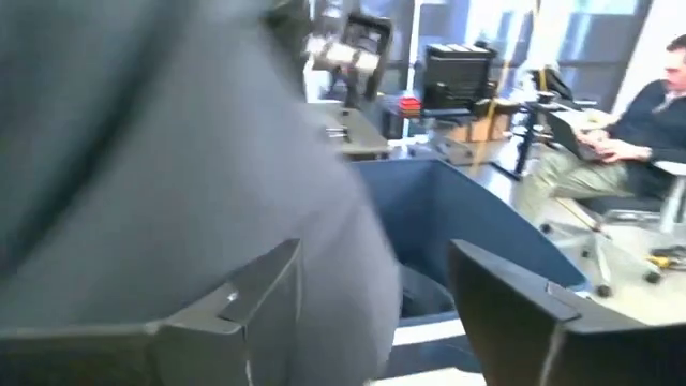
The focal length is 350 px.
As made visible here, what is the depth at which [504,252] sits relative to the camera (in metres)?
0.532

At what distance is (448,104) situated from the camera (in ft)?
8.272

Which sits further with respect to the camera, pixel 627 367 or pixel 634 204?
pixel 634 204

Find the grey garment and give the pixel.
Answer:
(161, 161)

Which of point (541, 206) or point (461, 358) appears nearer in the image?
point (461, 358)

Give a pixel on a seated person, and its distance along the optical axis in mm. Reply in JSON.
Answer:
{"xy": [654, 97], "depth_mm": 2008}

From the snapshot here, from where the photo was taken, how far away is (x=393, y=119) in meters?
2.686

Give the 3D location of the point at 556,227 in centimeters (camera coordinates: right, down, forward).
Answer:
(147.6, 23.4, 245.0)

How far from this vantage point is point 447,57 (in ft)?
7.617

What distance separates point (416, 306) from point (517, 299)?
42.0 centimetres

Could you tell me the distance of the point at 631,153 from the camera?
184.3cm

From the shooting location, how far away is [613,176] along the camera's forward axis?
191.2cm

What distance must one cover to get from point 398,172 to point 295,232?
0.600 metres

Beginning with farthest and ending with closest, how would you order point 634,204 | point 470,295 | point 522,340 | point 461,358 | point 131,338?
point 634,204 > point 461,358 > point 470,295 > point 522,340 > point 131,338

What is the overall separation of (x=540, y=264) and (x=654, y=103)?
2.235 meters

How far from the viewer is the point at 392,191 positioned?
71.3cm

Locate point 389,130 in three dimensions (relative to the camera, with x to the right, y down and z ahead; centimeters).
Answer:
(33.0, -52.1, 280.8)

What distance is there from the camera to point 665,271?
7.497 ft

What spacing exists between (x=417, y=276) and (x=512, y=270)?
427 millimetres
